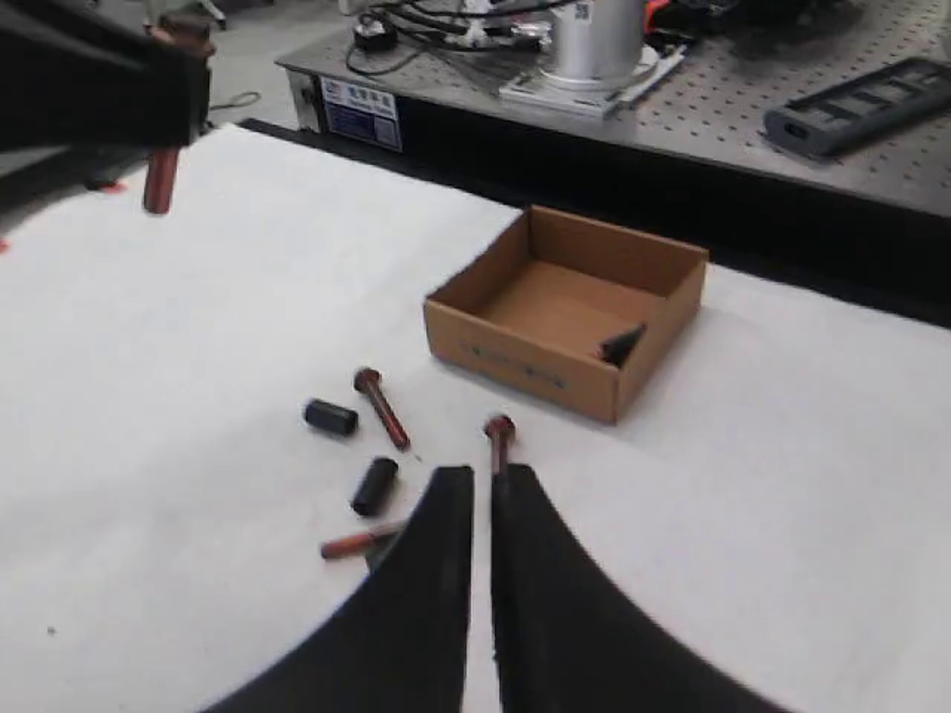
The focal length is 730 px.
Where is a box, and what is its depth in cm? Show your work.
Pixel: (522, 364)
Edge pixels: (468, 265), (673, 344)
Size in the image = sqrt((673 - 468)**2 + (344 - 265)**2) = 220 px
True size ~ 15.5 cm
Distance from the camera = focal length * true size / size in the image = 730 * 15.5 / 220 = 51.4 cm
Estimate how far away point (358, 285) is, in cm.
59.9
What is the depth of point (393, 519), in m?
0.418
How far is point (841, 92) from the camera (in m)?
0.633
